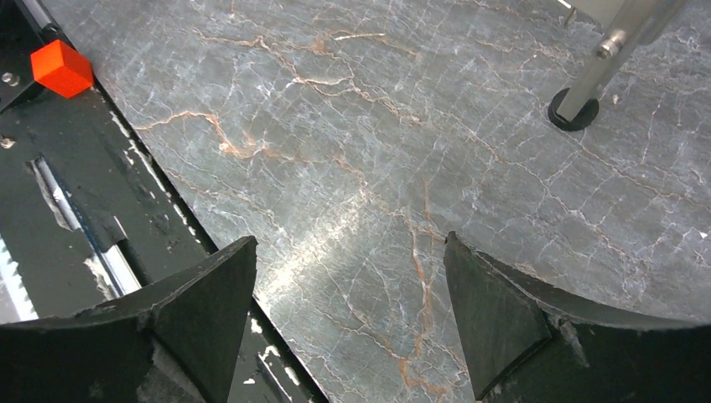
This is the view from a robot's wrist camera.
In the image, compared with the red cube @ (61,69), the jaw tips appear lower.
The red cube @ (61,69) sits 0.26 m from the gripper's fingertips.
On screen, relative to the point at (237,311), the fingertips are higher.
